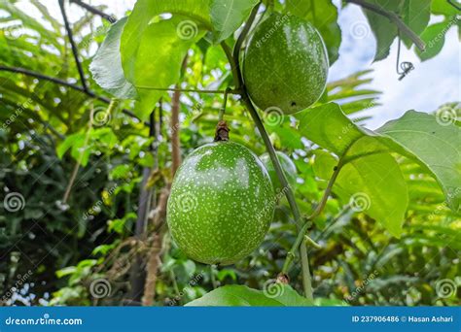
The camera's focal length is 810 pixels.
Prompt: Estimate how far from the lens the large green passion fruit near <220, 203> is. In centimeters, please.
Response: 46.5 centimeters.

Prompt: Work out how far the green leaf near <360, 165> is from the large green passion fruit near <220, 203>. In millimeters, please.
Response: My estimate is 105 millimeters.

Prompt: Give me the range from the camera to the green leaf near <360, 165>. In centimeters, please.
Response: I'd estimate 51.7 centimeters.

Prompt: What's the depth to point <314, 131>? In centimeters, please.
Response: 48.8 centimeters, roughly.

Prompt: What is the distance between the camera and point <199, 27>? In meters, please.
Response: Estimated at 0.507 meters.

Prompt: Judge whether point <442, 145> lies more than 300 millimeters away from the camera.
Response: Yes

